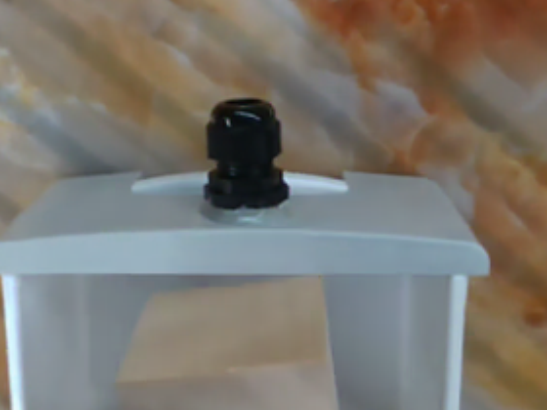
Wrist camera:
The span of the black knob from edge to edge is 24 millimetres.
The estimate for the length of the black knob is 36 millimetres.
